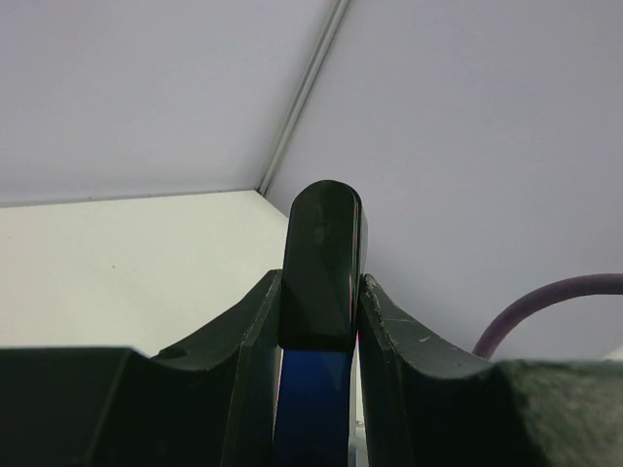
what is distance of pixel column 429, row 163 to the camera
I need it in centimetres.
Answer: 77.3 cm
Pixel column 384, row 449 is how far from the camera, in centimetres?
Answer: 7.7 cm
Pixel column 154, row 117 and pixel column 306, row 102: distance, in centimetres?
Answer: 37.3 cm
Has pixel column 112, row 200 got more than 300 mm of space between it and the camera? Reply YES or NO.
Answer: YES
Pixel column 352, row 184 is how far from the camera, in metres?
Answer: 0.878 m
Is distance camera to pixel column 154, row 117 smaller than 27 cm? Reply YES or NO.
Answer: NO
